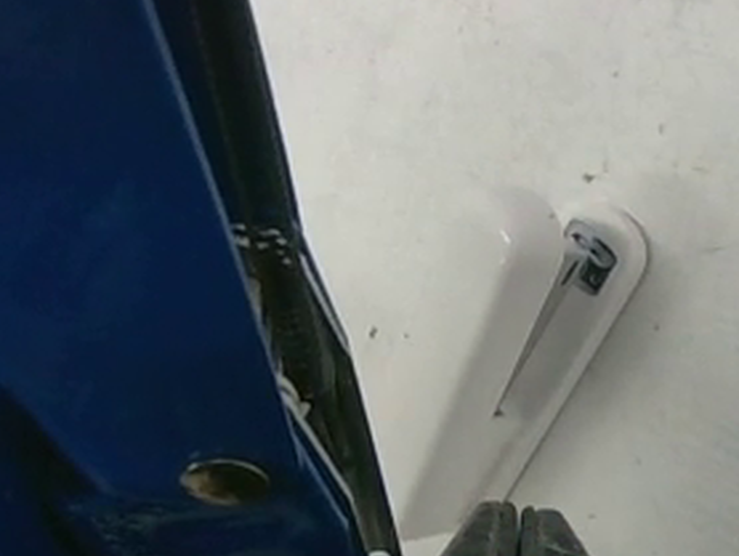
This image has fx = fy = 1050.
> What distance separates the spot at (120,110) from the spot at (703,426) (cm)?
19.8
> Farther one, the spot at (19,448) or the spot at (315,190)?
spot at (315,190)
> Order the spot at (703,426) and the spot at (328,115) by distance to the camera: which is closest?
spot at (703,426)
